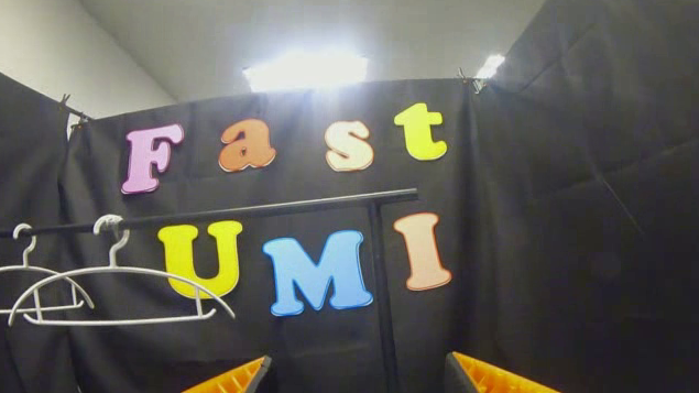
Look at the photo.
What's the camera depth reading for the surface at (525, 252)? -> About 99.2 cm.
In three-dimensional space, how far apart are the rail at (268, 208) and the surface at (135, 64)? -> About 303.1 cm, straight-line.
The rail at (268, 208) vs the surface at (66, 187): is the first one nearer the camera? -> yes
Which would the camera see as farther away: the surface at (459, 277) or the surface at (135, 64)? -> That's the surface at (135, 64).
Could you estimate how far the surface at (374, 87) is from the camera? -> It's 141.7 cm away.
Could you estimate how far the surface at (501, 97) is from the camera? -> The surface at (501, 97) sits about 115.9 cm away.
